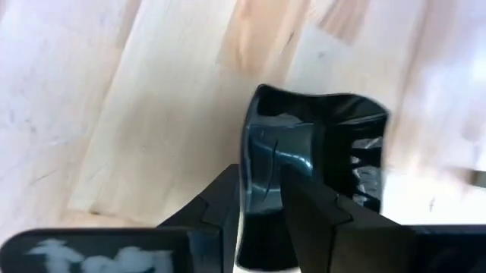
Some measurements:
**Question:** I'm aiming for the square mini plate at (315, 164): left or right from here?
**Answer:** Right for the square mini plate at (315, 164).

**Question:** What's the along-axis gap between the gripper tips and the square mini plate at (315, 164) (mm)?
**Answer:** 25 millimeters or so.

